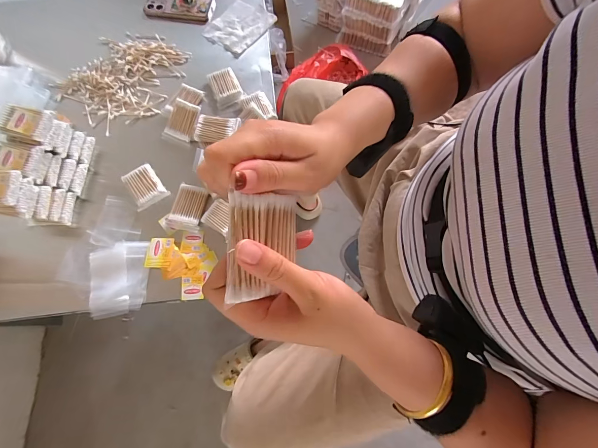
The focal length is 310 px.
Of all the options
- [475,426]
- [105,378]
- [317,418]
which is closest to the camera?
[475,426]

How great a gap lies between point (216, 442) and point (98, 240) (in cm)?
63.5

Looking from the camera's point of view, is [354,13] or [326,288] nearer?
[326,288]

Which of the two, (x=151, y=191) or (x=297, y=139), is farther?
(x=151, y=191)

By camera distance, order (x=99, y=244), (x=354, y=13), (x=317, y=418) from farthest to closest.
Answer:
1. (x=354, y=13)
2. (x=99, y=244)
3. (x=317, y=418)

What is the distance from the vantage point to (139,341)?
0.950 meters

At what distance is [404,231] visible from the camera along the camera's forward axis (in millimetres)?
399

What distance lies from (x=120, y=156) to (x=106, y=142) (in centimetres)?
4.1

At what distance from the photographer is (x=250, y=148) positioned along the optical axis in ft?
0.660

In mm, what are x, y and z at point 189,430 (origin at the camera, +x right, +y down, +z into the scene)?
(-300, 565, 867)

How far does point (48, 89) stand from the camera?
67.2 centimetres

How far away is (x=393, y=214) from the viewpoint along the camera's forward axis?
0.447 m

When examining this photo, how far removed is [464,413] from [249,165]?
0.250 m

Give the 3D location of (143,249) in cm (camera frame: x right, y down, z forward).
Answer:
(-28.4, 4.7, 57.3)

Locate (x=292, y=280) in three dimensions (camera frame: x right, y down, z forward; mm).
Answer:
(-4, 37, 205)

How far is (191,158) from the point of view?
627 mm

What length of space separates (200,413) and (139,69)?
89.4 cm

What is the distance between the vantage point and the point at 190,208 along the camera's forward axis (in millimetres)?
582

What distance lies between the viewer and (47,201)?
54.5 cm

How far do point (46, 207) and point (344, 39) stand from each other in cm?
116.2

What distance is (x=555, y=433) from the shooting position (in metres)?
0.224

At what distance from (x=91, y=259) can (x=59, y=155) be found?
0.643 feet

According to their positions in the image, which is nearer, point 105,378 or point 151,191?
point 151,191
